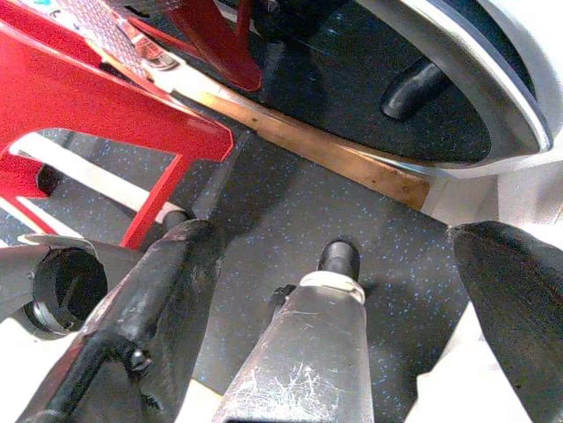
**Question:** which one is more distant the point at [307, 46] or the red stand at [115, 98]
**Answer:** The point at [307, 46]

**Question:** Straight-line distance, the point at [222, 136] to the red stand at [115, 98], in cm?
**Answer:** 25.6 cm

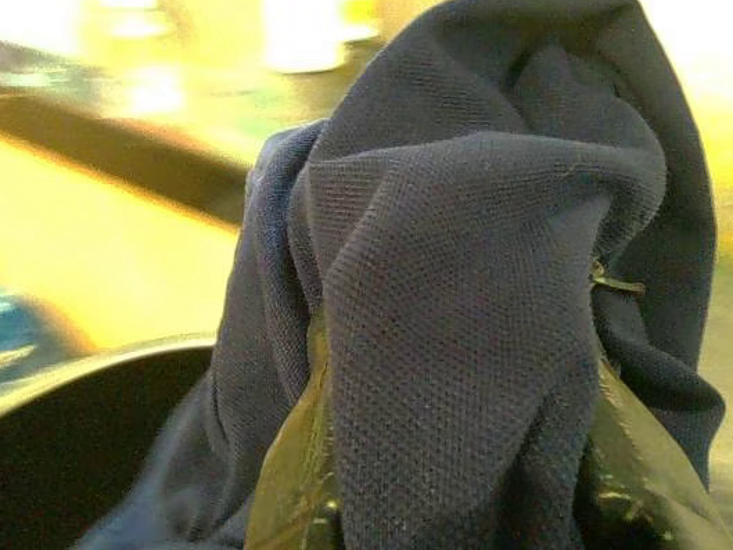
**Question:** which one is more distant the point at [276, 180] or the dark navy garment at [485, 275]
**Answer:** The point at [276, 180]

**Question:** Straight-line distance, the dark navy garment at [485, 275] to the point at [629, 209], in cm?
**Answer:** 3.8 cm

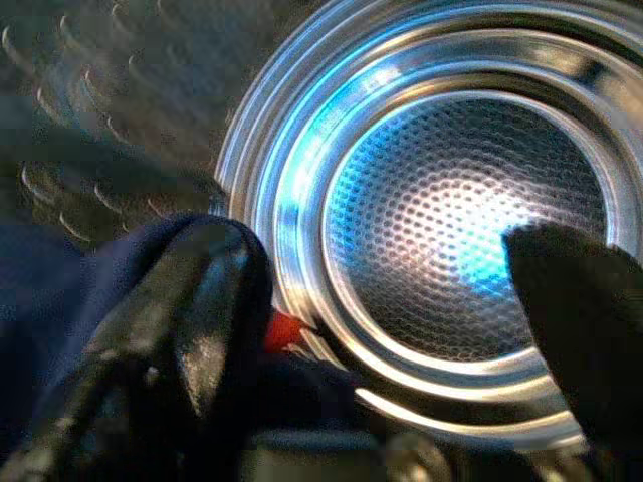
**Question:** which one is more distant the point at [574, 353] or the point at [446, 237]
**Answer:** The point at [446, 237]

**Question:** Straight-line distance, the perforated back wall at [452, 212] to the point at [434, 28], in cm?
**Answer:** 21.5 cm

